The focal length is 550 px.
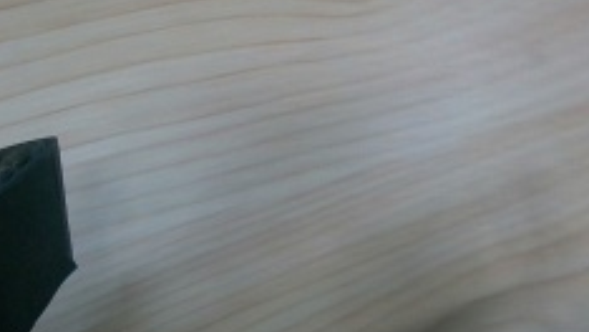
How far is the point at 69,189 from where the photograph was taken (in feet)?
0.388

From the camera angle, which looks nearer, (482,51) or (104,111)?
(104,111)

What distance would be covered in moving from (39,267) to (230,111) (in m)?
0.064

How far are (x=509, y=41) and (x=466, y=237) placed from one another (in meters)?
0.060

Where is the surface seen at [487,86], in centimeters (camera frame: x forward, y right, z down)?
(14.3, 5.0, -2.1)

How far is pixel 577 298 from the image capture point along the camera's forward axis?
0.398 feet

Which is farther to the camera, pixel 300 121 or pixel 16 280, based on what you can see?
pixel 300 121

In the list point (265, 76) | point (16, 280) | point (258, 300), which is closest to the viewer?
point (16, 280)

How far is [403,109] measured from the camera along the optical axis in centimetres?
13.7

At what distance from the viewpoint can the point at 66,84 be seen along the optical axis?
0.129 meters

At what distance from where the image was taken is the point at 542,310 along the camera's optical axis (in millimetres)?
119

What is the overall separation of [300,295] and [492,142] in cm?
6.2

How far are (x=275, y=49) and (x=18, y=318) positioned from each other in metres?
0.090

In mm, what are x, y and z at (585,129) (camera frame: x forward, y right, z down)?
(141, 74, -9)

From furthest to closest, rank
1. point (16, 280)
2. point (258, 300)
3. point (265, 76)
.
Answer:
1. point (265, 76)
2. point (258, 300)
3. point (16, 280)

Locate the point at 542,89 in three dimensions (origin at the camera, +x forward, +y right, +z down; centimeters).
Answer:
(14.5, 6.5, -2.0)

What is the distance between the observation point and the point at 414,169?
0.427ft

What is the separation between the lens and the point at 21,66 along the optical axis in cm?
13.0

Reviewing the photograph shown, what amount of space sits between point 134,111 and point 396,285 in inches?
2.82

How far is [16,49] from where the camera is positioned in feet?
0.432

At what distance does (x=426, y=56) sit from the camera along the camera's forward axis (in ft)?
0.476
